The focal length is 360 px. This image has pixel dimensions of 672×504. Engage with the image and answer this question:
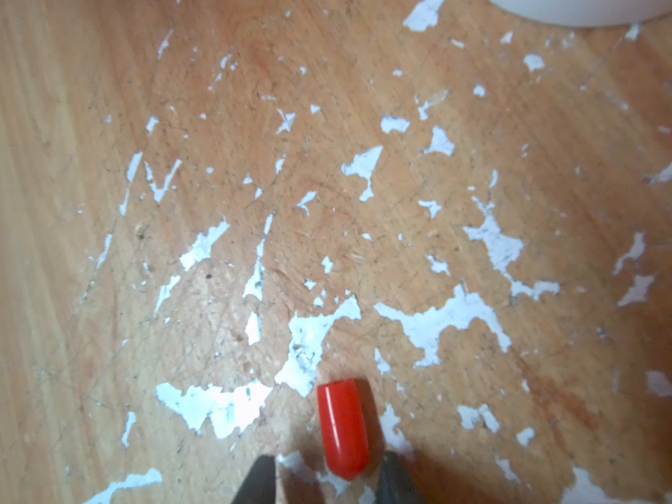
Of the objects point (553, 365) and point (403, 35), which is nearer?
point (553, 365)

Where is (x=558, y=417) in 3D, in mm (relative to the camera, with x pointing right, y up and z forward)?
(58, -40, 93)

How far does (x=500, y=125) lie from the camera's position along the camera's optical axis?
0.362 ft

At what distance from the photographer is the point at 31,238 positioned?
13.7 centimetres

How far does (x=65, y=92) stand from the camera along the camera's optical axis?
0.147 meters

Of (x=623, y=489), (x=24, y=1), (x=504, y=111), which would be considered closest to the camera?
(x=623, y=489)

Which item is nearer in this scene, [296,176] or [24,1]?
[296,176]

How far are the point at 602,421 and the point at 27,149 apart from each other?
21.7cm

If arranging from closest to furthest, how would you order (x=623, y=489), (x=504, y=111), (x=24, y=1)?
(x=623, y=489) → (x=504, y=111) → (x=24, y=1)

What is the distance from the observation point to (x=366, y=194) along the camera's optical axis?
0.114 metres

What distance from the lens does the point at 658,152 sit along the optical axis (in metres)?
0.101

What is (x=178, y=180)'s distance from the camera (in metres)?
0.129

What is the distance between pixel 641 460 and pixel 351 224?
3.67 inches

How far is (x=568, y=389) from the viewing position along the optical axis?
0.094m

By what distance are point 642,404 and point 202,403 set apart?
121 mm

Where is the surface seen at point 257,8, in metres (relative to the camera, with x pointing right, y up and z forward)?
(-0.029, 0.084, 0.136)

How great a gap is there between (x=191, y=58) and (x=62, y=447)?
0.138 m

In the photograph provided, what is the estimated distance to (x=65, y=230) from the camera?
0.134m

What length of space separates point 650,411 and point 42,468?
184 millimetres

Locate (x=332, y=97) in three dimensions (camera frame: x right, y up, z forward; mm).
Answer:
(-1, 48, 123)

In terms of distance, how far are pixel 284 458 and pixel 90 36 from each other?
172 mm

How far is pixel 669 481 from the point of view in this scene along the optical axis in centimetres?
8.6

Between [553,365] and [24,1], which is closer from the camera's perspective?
[553,365]
